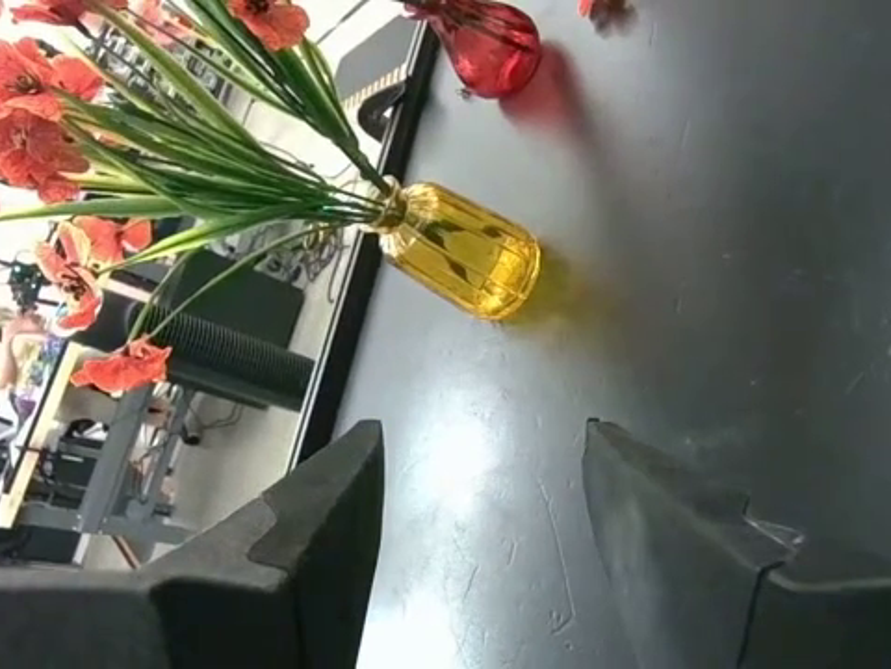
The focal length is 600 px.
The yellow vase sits 25.4 cm from the gripper's fingertips.
